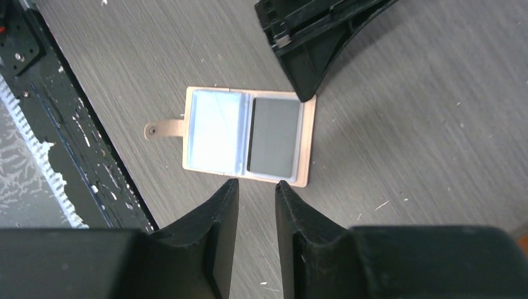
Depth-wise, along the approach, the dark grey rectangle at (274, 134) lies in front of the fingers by 12.9 centimetres.
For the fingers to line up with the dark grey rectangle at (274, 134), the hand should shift 1.9 centimetres right.
